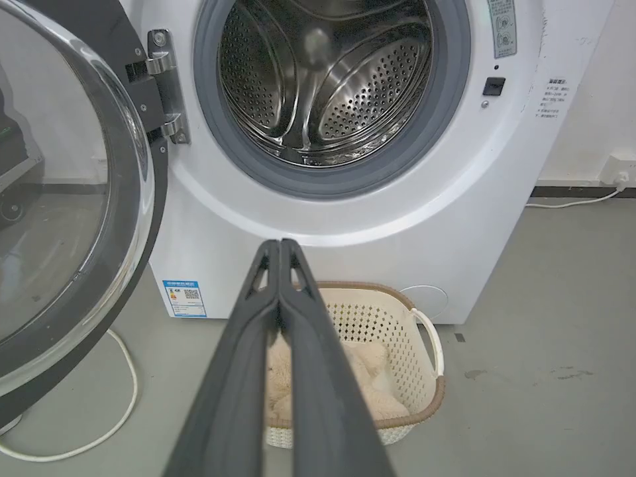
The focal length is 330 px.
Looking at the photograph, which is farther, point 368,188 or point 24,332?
point 368,188

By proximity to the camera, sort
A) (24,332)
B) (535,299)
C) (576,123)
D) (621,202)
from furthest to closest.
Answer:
(621,202), (576,123), (535,299), (24,332)

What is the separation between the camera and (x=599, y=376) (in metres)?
0.644

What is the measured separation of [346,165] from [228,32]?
241mm

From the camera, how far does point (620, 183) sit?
1.068m

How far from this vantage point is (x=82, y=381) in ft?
1.888

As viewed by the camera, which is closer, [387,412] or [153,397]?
[387,412]

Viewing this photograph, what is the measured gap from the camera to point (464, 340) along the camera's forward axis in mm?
698

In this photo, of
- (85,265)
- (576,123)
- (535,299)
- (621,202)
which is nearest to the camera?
(85,265)

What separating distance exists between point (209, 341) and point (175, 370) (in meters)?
0.082

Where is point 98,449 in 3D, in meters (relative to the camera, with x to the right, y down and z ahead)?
(-0.357, 0.346, 0.491)

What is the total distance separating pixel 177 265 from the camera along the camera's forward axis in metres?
0.567

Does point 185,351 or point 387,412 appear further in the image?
point 185,351

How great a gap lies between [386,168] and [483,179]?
135mm

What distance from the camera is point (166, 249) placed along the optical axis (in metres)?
0.542

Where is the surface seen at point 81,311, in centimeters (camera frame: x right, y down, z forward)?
(-21.8, 6.8, 27.8)

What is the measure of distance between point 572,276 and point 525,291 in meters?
0.155

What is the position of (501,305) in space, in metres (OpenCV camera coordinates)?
(0.418, 0.153, 0.777)

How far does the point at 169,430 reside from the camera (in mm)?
520

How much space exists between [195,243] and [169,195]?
3.82 inches

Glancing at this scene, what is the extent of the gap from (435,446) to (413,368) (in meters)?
0.132

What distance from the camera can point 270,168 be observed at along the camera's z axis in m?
0.487

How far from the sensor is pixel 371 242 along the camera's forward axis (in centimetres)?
54.2
